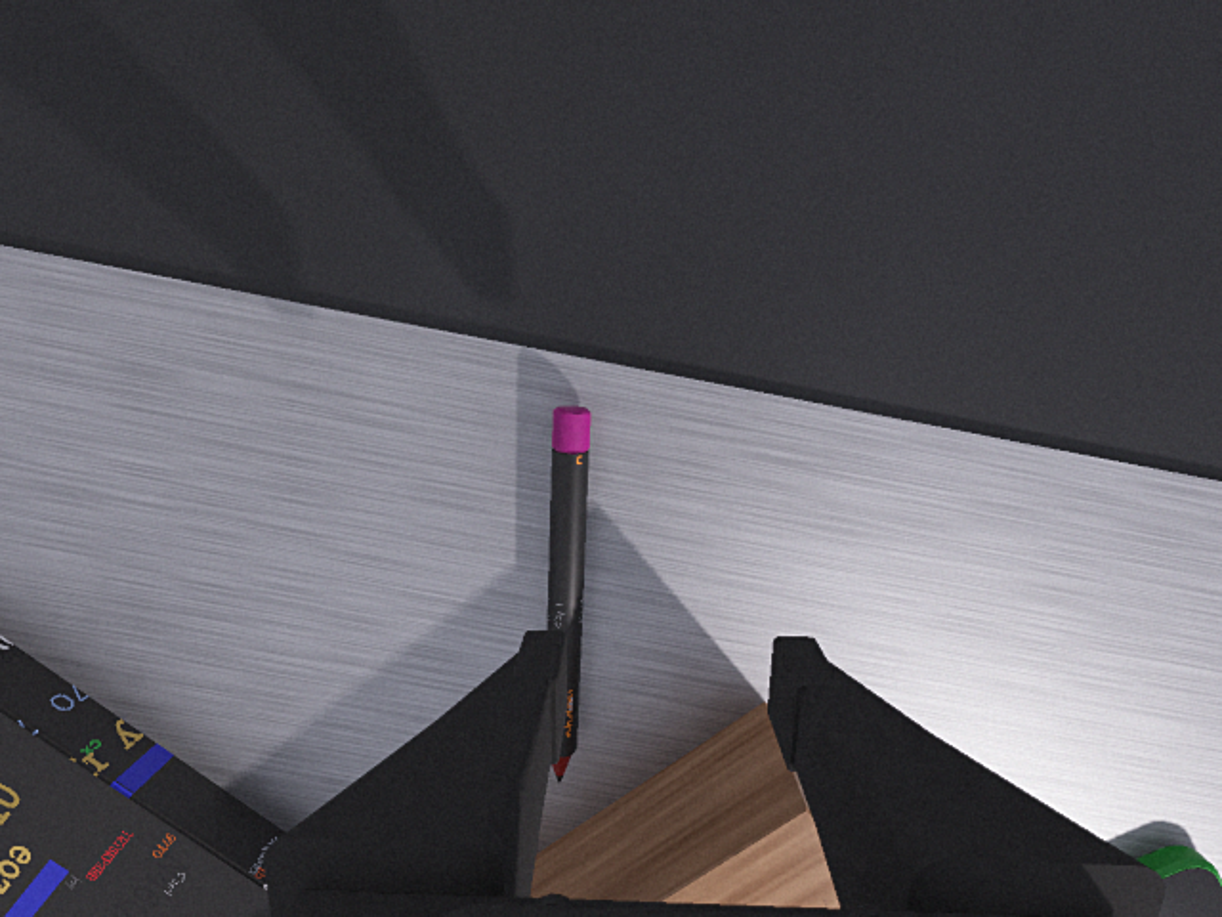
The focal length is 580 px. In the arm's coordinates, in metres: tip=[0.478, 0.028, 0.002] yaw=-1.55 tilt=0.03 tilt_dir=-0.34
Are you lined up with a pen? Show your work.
Pen: at (568, 553)
Where the gripper would land: (654, 575)
Gap right in the image: about -0.026 m
Gap up in the image: about 0.012 m
Image right, in the arm's axes = (cos(yaw), sin(yaw)) = (cos(-1.55), sin(-1.55)) = (0.021, -1.000)
Image up, in the arm's axes = (-sin(yaw), cos(yaw)) = (1.000, 0.021)
Move = gap right * image right + gap up * image up = -0.026 * (0.021, -1.000) + 0.012 * (1.000, 0.021) = (0.011, 0.026) m
New position = tip + move = (0.478, 0.028) + (0.011, 0.026) = (0.489, 0.054) m
Length of the move = sqrt(0.011^2 + 0.026^2) = 0.028 m
Lined up (within 0.02 m)? 0.028 >= 0.02, so no
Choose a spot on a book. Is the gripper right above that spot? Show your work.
Book: at (113, 814)
Where the gripper would land: (654, 575)
Gap right in the image: about -0.168 m
Gap up in the image: about -0.075 m
Image right, in the arm's axes = (cos(yaw), sin(yaw)) = (cos(-1.55), sin(-1.55)) = (0.021, -1.000)
Image up, in the arm's axes = (-sin(yaw), cos(yaw)) = (1.000, 0.021)
Move = gap right * image right + gap up * image up = -0.168 * (0.021, -1.000) + (-0.075) * (1.000, 0.021) = (-0.079, 0.166) m
New position = tip + move = (0.478, 0.028) + (-0.079, 0.166) = (0.399, 0.194) m
Length of the move = sqrt((-0.079)^2 + 0.166^2) = 0.184 m
Lined up (within 0.02 m)? 0.184 >= 0.02, so no
